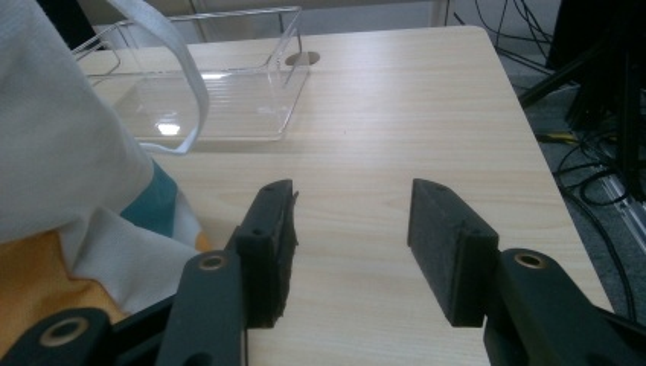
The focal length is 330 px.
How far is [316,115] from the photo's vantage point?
36.0 centimetres

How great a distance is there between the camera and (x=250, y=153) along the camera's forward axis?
12.93 inches

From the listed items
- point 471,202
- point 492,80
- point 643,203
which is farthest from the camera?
point 643,203

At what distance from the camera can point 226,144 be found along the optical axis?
13.57 inches

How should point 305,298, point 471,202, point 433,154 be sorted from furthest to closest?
point 433,154 > point 471,202 > point 305,298

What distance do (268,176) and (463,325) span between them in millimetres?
244

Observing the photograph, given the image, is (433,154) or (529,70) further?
(529,70)

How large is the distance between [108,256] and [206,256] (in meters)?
0.134

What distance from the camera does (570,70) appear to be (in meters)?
1.096

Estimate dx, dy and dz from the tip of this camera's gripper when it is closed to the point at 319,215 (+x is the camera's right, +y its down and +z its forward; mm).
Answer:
(-12, 19, 150)

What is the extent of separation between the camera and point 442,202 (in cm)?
8.4

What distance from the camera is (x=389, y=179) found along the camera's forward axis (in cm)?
27.9

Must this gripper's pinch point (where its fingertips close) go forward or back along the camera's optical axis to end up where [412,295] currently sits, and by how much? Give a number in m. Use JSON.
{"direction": "forward", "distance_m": 0.096}

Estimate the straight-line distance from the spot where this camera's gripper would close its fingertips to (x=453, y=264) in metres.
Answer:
0.045

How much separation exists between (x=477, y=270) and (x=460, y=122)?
0.914 feet

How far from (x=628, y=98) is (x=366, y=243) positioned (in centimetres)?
120.4

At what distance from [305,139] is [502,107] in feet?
0.650

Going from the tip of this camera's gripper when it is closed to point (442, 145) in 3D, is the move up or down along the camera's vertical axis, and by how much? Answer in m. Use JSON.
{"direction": "up", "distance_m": 0.041}

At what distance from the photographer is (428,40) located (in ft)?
1.492

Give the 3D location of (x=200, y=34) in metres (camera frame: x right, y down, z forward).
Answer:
(-0.161, -0.197, 0.435)

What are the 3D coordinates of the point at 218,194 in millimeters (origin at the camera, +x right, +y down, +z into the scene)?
(-92, 10, 294)

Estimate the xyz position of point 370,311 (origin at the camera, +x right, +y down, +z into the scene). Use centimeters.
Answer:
(3.0, 7.9, 20.4)

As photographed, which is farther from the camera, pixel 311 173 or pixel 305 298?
pixel 311 173

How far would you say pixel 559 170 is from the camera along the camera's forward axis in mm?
1093

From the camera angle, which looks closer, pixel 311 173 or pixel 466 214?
pixel 466 214

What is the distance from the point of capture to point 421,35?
468mm

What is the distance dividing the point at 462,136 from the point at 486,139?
0.021m
